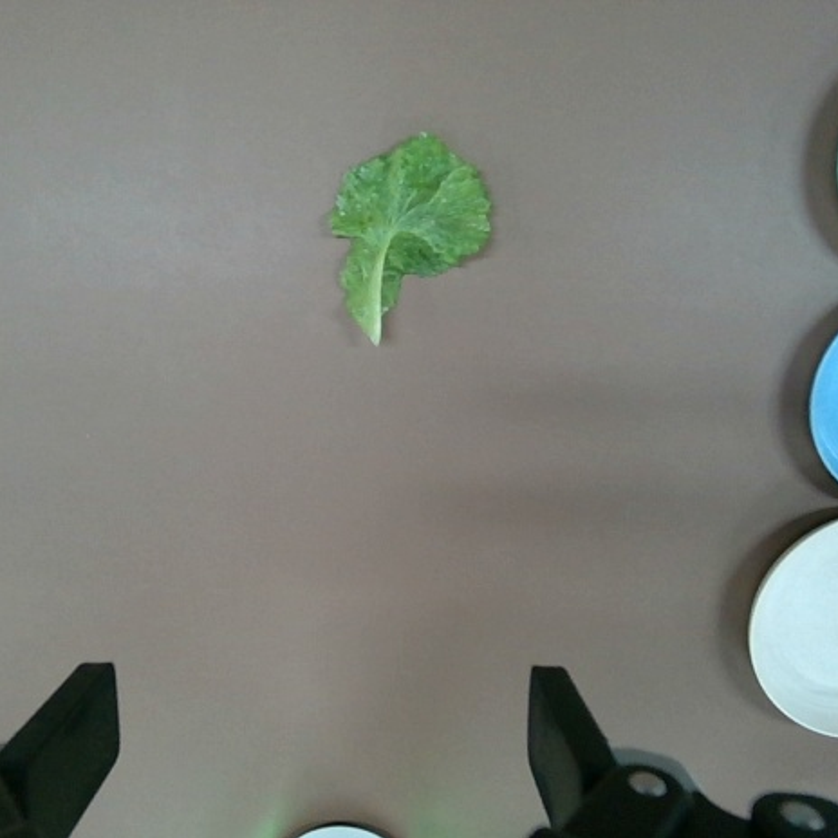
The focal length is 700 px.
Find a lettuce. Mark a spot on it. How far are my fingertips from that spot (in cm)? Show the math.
Where the fingertips would meet: pixel (323, 705), depth ≈ 16.4 cm
Lettuce: pixel (410, 208), depth ≈ 57.8 cm
Forward = object depth - fingertip depth = 57.8 - 16.4 = 41.4 cm
Right of the fingertips ≈ 4.7 cm
Down from the fingertips ≈ -25.5 cm
Straight-line distance = sqrt(forward^2 + right^2 + down^2) = sqrt(41.4^2 + 4.7^2 + (-25.5)^2) = 48.8 cm
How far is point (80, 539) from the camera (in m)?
0.661
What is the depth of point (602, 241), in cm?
59.4
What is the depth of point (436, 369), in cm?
62.0
